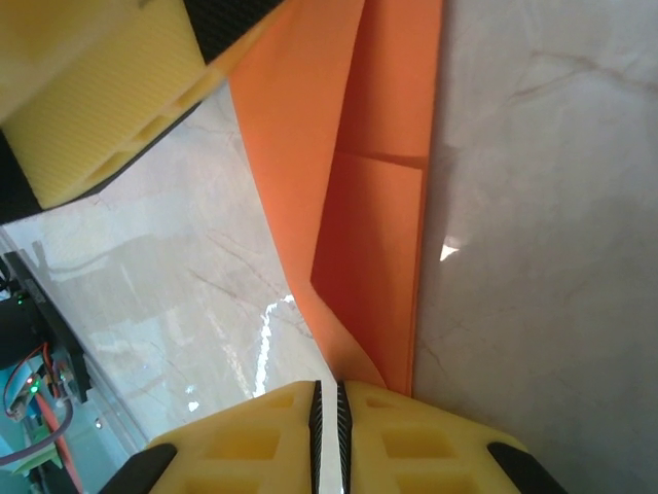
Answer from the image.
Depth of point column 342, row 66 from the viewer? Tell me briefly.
Depth: 69 mm.
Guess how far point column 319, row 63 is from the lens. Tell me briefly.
72 mm or so.
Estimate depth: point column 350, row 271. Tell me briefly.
The depth is 82 mm.
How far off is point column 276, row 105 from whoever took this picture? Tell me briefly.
The camera is 82 mm from point column 276, row 105.
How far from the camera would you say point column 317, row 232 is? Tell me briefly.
Its depth is about 86 mm.
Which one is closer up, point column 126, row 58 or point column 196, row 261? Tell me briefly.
I'd say point column 126, row 58.
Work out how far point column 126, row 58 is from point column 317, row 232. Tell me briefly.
Roughly 46 mm.
